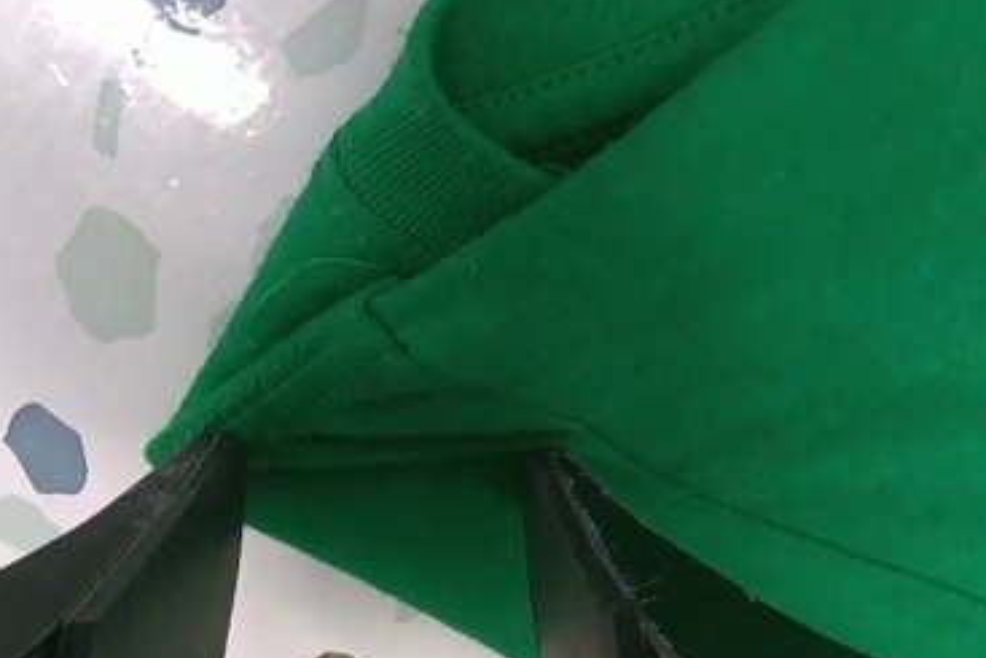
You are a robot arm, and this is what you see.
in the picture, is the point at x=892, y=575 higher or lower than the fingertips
lower

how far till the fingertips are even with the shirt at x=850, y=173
1.4 cm

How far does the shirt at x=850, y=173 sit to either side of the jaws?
right: 5.9 cm

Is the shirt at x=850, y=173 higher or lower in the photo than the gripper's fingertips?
higher

